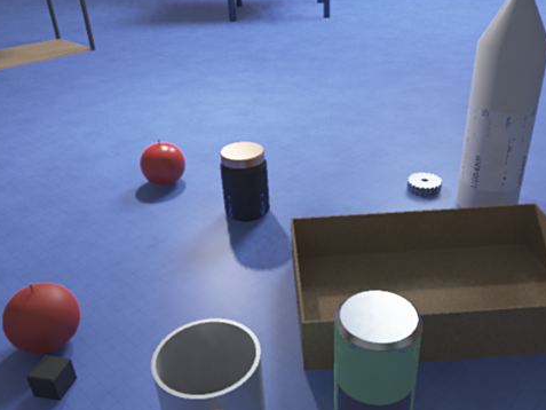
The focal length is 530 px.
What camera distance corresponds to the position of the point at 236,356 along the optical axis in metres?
0.464

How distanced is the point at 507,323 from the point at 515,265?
168mm

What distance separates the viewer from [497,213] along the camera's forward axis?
65.1 cm

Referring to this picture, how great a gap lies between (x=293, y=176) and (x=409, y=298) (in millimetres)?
355

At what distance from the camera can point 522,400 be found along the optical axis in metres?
0.465

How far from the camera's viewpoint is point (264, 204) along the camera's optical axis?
2.508ft

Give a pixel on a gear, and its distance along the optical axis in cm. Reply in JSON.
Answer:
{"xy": [424, 184], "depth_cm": 80.4}

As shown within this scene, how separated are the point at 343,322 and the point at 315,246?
0.277 m

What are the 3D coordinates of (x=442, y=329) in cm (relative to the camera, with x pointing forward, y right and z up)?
(49.1, 16.1, -11.8)

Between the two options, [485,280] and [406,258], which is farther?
[406,258]

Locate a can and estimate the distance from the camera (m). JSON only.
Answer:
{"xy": [376, 369], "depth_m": 0.380}

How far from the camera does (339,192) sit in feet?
2.725

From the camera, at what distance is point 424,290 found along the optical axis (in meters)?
0.604

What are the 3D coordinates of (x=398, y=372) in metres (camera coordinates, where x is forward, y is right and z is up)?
(0.384, 0.093, -0.124)

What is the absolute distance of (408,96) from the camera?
122.9cm

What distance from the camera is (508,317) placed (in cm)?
48.7

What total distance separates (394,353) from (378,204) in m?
0.439

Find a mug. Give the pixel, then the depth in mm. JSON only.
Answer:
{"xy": [205, 371], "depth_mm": 476}

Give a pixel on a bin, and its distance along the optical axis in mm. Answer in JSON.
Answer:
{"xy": [456, 278], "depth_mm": 619}
